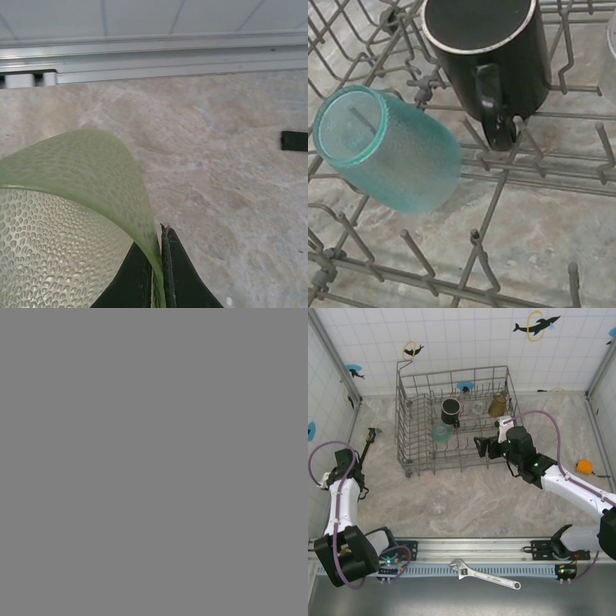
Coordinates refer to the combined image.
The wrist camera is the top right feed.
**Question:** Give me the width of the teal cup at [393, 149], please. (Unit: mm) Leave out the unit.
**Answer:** 67

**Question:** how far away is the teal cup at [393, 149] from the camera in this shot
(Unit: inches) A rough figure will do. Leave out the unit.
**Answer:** 12

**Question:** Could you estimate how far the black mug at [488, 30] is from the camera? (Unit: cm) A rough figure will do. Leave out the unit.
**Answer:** 31

